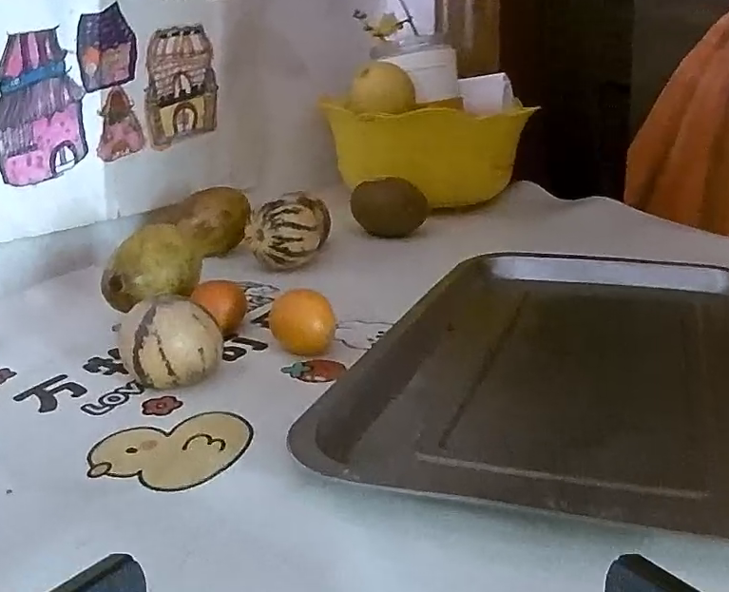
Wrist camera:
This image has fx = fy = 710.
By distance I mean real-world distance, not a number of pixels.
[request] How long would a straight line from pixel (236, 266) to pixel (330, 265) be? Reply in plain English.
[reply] Approximately 6.8 centimetres.
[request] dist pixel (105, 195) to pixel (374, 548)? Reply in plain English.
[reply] Estimated: 38.6 centimetres.
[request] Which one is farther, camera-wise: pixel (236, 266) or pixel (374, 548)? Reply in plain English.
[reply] pixel (236, 266)
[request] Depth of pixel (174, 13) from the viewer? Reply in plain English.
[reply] I'd say 54.0 centimetres.
